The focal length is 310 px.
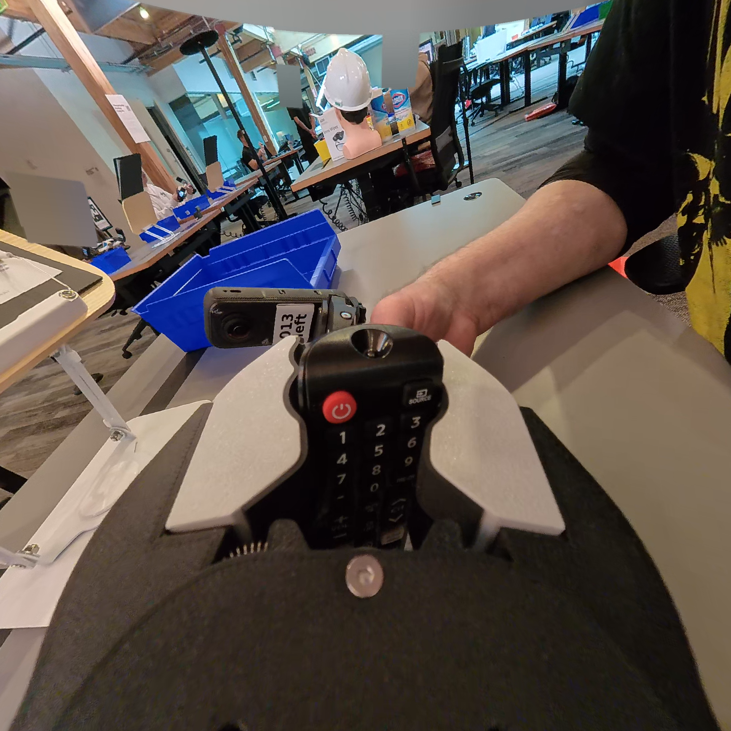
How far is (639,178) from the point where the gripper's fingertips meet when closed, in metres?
0.309

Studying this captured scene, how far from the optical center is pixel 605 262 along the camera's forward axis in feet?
0.995

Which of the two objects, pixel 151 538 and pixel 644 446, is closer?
pixel 151 538

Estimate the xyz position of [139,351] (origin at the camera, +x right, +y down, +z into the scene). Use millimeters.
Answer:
(-2123, -134, 2881)

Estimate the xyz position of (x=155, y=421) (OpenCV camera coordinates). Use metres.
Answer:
(-0.278, 0.074, 0.405)

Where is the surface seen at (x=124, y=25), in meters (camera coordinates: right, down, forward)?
(-3.649, -5.147, 4.640)

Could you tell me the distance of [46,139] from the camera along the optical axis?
4.856 m

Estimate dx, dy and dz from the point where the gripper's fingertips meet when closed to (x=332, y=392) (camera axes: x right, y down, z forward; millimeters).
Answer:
(-10, 18, -61)

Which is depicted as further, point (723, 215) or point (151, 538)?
point (723, 215)

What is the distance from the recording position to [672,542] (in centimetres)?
15.7

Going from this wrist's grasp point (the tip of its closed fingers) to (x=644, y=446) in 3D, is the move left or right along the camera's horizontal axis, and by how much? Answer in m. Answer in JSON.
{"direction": "right", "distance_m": 0.175}

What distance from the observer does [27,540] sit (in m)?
0.328

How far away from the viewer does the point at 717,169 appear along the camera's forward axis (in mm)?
188

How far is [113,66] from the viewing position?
4984 millimetres

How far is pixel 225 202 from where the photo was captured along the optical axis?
290.2 centimetres

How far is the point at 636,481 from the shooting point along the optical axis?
0.594ft

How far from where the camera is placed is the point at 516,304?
0.931 ft

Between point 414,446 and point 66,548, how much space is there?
1.280 feet

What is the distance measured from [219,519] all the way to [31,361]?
1.036 feet

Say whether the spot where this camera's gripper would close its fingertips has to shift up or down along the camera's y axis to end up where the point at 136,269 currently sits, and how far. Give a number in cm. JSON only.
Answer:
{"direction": "up", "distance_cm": 60.1}

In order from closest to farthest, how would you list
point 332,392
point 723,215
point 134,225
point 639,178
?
point 332,392 < point 723,215 < point 639,178 < point 134,225

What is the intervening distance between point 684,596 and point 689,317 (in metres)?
0.215

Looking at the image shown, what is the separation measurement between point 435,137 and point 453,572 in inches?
90.60

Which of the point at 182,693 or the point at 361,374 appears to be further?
the point at 361,374

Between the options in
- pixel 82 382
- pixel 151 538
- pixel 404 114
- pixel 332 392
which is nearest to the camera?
pixel 151 538

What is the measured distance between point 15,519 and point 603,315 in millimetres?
677

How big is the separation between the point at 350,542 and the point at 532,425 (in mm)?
71
